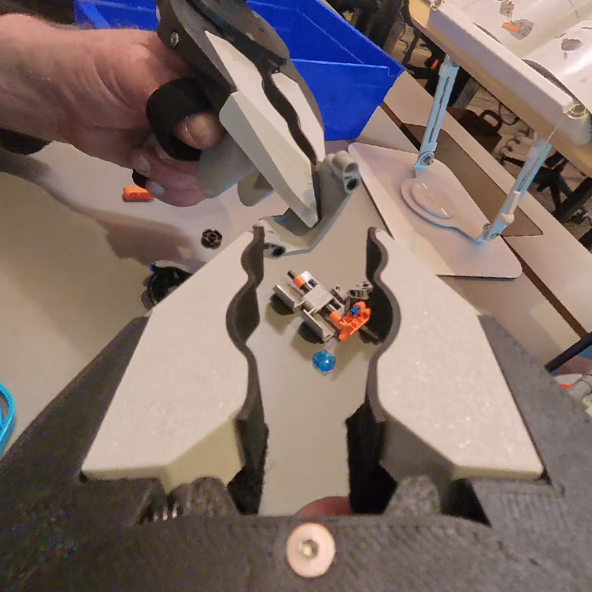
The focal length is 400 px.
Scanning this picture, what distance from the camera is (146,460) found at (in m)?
0.066

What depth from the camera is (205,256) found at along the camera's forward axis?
1.044 feet

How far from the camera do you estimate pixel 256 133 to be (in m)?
0.169

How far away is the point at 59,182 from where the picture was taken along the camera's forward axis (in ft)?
1.035

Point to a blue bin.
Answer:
[334, 60]

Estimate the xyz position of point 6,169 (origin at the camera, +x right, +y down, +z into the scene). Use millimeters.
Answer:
(-213, -96, 306)

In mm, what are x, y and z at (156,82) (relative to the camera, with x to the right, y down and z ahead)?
(-69, -109, 200)

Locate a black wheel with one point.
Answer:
(167, 282)

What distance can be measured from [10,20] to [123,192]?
0.123 meters

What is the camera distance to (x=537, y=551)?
5.4 cm

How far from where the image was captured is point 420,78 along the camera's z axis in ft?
8.752

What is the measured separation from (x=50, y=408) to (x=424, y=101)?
2.639ft

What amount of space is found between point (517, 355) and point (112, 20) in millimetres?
524

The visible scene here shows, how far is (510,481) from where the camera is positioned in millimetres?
62

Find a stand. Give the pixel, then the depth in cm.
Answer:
[439,109], 45.1 cm

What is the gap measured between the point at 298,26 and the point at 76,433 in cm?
63.1

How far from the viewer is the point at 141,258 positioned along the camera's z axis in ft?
0.971
